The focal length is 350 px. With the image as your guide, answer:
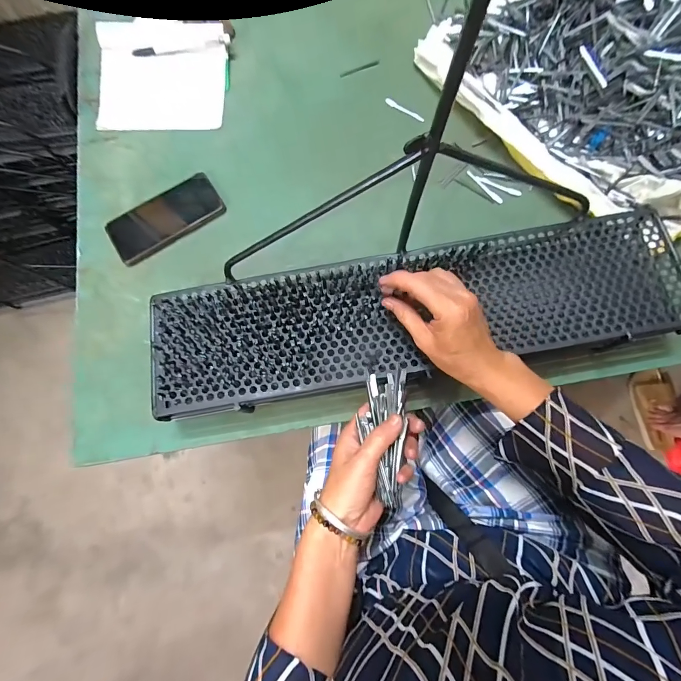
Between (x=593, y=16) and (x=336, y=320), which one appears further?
(x=593, y=16)

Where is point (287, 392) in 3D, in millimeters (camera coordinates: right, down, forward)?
(-57, 56, 375)

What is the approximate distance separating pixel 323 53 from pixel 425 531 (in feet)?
2.40

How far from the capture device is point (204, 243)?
49.6cm

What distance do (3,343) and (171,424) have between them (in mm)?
1087

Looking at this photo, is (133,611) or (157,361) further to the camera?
(133,611)

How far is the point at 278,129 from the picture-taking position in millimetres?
544

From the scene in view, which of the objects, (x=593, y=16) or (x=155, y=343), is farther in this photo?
(x=593, y=16)

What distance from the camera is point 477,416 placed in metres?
0.47

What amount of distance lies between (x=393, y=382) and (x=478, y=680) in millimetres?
225

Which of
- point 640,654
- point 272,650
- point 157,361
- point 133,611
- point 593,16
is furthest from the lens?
point 133,611

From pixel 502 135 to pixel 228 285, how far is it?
1.420ft

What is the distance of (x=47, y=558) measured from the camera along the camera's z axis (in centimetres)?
100.1

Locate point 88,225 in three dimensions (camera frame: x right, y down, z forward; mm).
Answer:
(-366, -167, 506)

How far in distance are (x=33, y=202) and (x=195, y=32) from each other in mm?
741

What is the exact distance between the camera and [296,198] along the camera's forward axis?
0.52 m

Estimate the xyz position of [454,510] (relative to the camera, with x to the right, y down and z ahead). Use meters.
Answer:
(0.133, 0.199, 0.408)

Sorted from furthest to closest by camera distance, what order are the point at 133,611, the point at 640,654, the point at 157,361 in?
the point at 133,611, the point at 157,361, the point at 640,654

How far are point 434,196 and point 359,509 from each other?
42.6cm

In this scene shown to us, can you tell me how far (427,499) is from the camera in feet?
1.53

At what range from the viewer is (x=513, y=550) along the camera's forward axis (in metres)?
0.36

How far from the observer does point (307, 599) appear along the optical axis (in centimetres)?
29.5

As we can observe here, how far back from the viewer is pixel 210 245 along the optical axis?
49.5 cm
